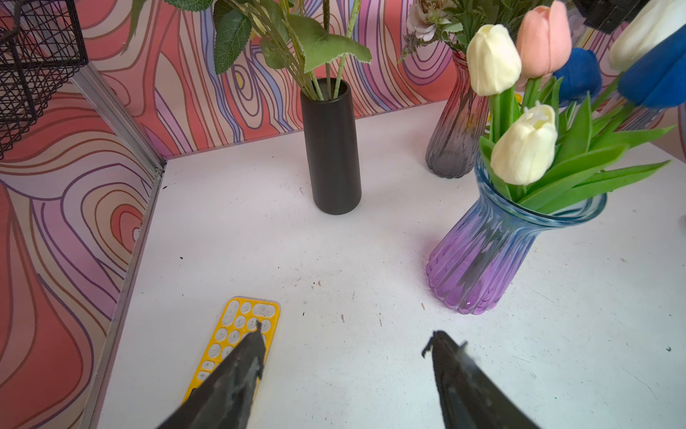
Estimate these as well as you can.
(1) How wide do my fingers need to spread to hold the black vase? Use millimetres. Digits only.
Solution: 80
(2) The yellow calculator is how far from the camera? Use millimetres. Digits only.
Solution: 361
(3) Quick one: depth of the black vase? Use millimetres. Digits only.
Solution: 324
